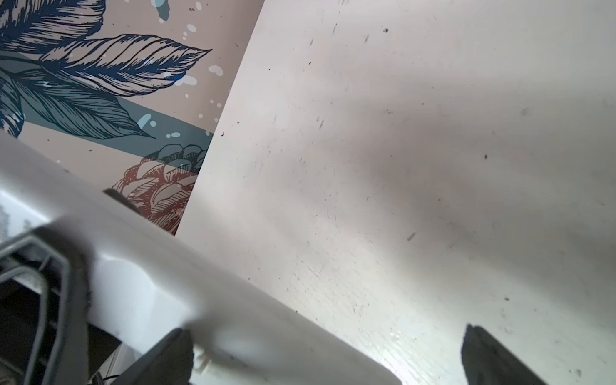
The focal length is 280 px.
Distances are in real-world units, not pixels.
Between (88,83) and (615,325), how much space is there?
0.645 m

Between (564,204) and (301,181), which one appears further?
(301,181)

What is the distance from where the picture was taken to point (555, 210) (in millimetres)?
147

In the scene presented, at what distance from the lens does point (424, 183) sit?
0.207m

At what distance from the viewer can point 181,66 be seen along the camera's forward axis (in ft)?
1.744

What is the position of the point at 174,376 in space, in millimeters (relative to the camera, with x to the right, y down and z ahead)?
(-39, 51, 89)

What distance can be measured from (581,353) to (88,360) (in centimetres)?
22.0

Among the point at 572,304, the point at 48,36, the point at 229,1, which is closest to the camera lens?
the point at 572,304

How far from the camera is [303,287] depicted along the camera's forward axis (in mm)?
277

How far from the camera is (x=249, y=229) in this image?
37.1cm

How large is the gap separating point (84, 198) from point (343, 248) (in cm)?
19.2

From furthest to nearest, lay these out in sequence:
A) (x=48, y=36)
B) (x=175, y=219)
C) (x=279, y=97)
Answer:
(x=175, y=219)
(x=48, y=36)
(x=279, y=97)

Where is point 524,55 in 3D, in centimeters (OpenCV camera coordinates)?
(14.5, -8.6, 17.3)

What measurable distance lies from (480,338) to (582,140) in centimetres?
13.5

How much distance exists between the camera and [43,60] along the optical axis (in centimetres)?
43.7

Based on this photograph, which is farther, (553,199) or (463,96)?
(463,96)

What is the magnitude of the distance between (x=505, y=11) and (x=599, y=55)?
0.070 m

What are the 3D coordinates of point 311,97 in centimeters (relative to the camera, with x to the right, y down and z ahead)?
(0.6, -10.8, 33.5)

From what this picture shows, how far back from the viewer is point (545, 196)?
15.1 centimetres

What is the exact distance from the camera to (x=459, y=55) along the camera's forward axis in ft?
0.677

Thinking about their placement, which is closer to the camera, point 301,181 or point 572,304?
point 572,304

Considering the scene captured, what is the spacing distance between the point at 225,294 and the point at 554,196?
6.94 inches

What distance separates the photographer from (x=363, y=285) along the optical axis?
0.748ft
